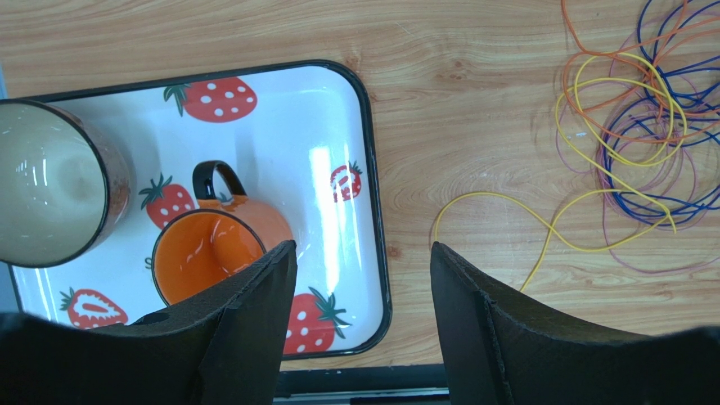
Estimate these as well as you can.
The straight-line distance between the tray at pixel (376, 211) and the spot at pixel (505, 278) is 138 mm.
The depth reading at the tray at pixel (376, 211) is 330 mm.
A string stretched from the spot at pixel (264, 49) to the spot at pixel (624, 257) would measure 379 mm.
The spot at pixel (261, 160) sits 333 mm from the camera.
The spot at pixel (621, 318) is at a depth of 345 mm.
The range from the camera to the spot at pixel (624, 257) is 336 mm.
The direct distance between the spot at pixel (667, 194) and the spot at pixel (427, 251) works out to 222 mm.
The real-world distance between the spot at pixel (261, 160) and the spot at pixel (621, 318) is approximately 370 mm.
